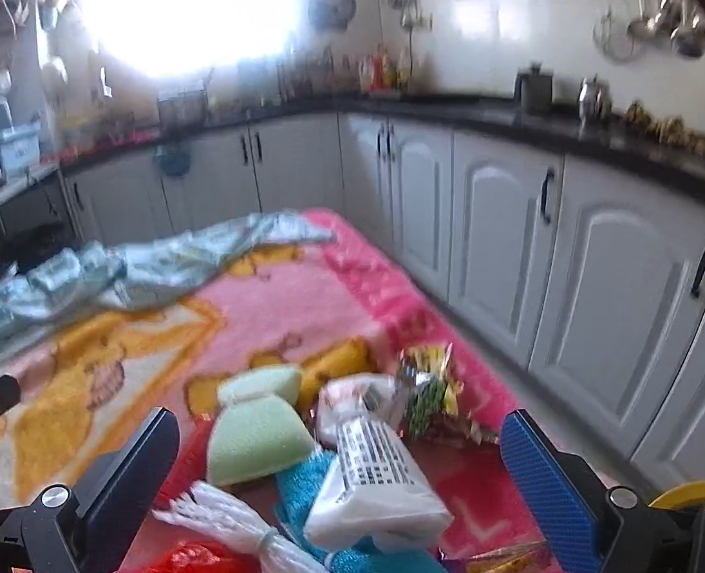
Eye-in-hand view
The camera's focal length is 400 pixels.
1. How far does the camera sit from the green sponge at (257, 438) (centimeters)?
About 27.0cm.
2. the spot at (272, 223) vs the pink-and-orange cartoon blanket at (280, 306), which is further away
The spot at (272, 223).
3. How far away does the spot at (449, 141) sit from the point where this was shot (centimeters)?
About 108.0cm.
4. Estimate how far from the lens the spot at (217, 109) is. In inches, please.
About 71.4in.
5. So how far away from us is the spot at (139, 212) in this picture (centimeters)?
About 151.2cm.
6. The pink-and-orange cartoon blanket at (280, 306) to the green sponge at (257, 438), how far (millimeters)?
About 260mm.
